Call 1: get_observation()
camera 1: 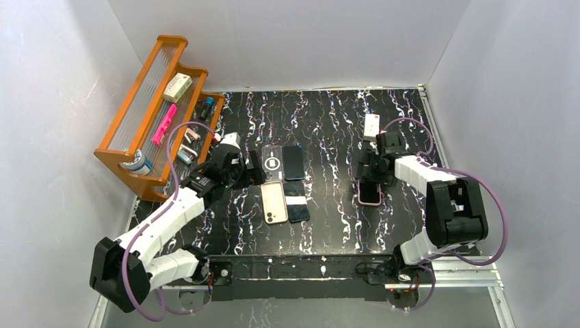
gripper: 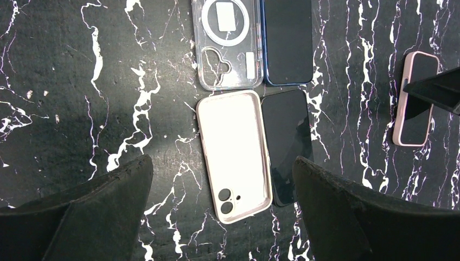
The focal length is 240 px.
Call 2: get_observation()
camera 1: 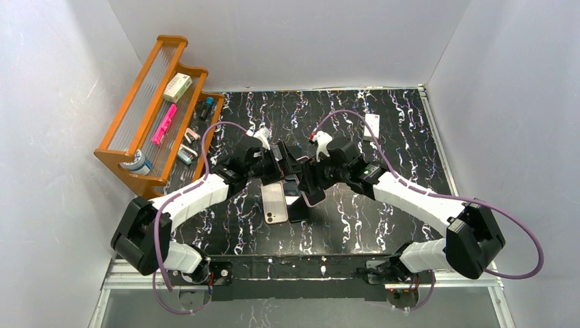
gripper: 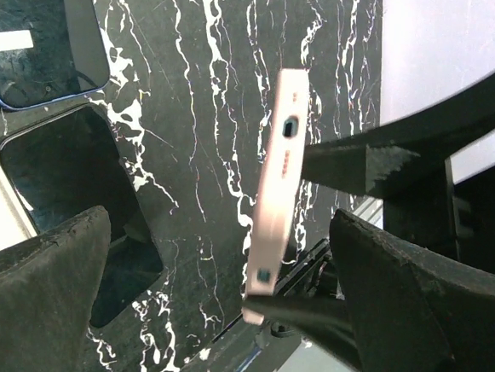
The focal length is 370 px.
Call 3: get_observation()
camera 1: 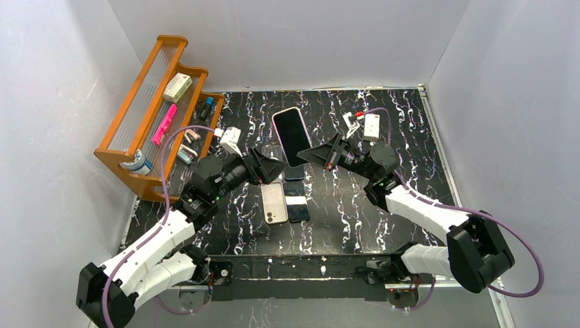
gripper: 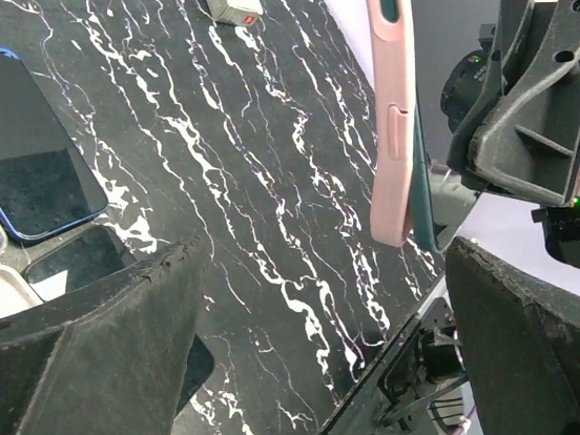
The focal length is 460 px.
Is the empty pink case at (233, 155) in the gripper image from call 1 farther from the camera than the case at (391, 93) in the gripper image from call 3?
Yes.

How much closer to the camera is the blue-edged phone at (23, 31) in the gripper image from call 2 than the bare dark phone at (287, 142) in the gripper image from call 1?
109 mm.

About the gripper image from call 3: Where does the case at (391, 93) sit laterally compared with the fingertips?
Right 19 mm.

